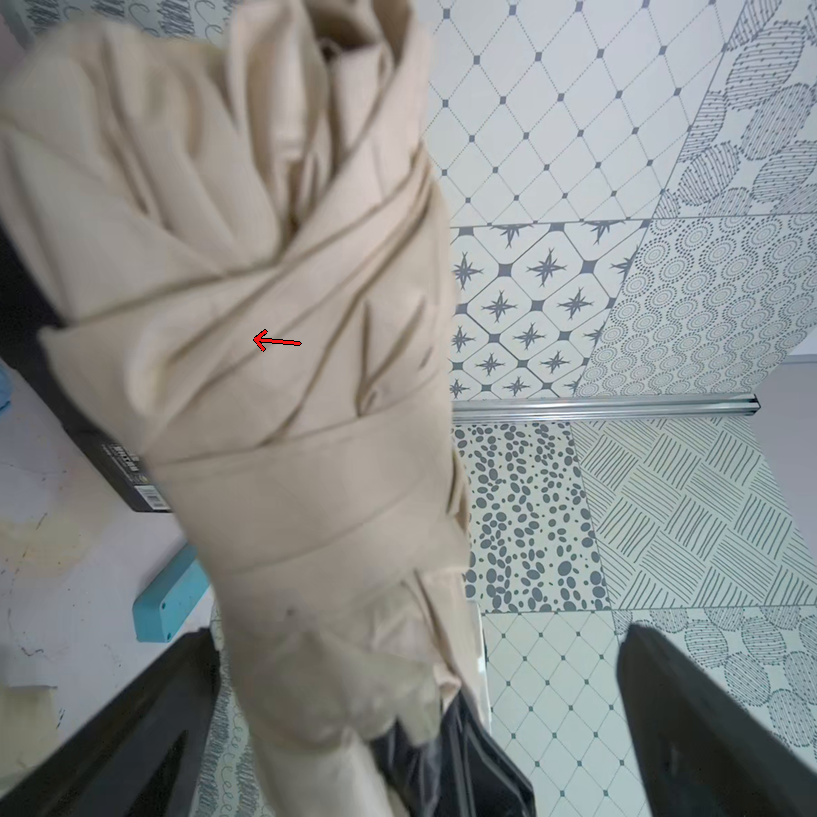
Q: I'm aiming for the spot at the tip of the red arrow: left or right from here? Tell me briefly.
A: My answer: left.
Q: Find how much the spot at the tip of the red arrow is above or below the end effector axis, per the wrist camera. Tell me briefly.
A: Estimate: 67 mm up.
